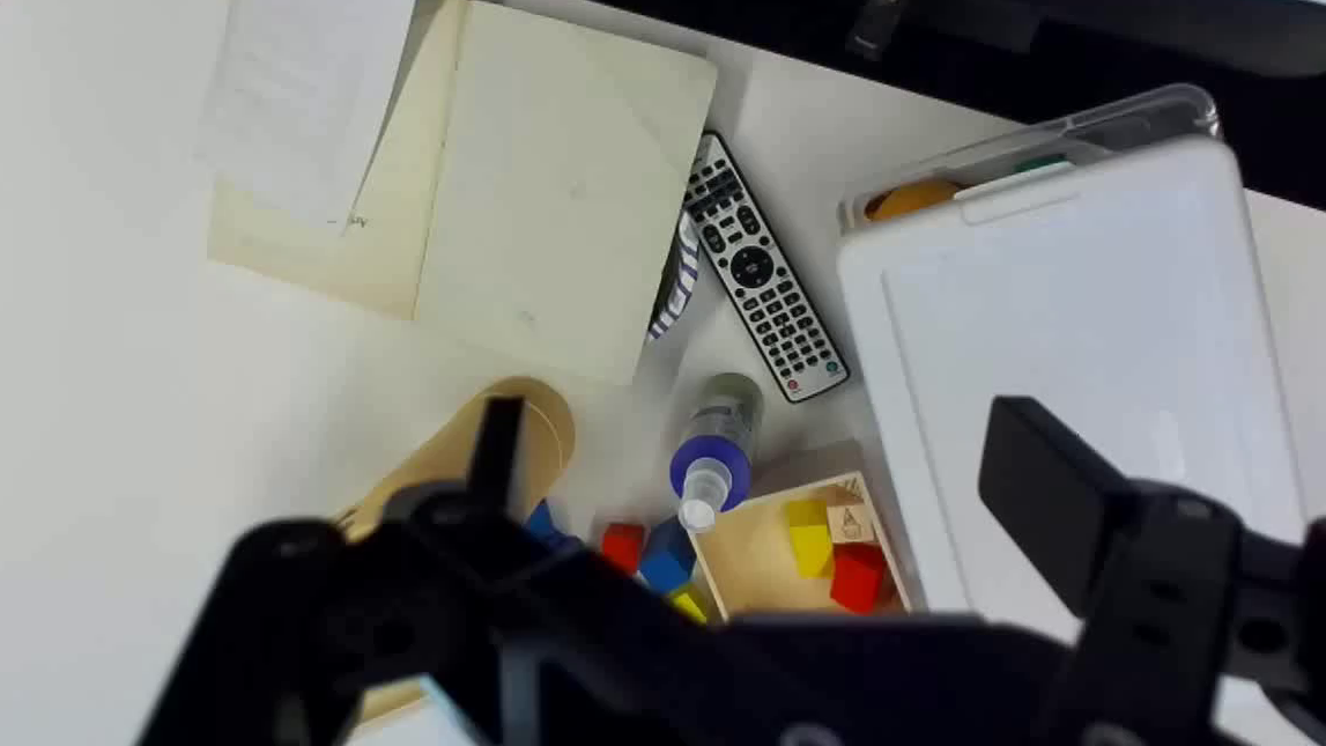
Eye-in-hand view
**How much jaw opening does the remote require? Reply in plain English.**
The remote is approximately 4.6 cm in width.

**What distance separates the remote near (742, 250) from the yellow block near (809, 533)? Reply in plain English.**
The distance from the remote near (742, 250) to the yellow block near (809, 533) is 21.2 cm.

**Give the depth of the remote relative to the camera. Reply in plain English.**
The scene depth at the remote is 59.6 cm.

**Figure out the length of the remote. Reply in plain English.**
Measured end to end, the remote is approximately 18.7 cm.

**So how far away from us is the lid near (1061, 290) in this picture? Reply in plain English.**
In this image, the depth of the lid near (1061, 290) is roughly 46.6 cm.

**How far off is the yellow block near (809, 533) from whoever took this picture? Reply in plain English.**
Relative to the camera, the yellow block near (809, 533) sits at a depth of 61.6 cm.

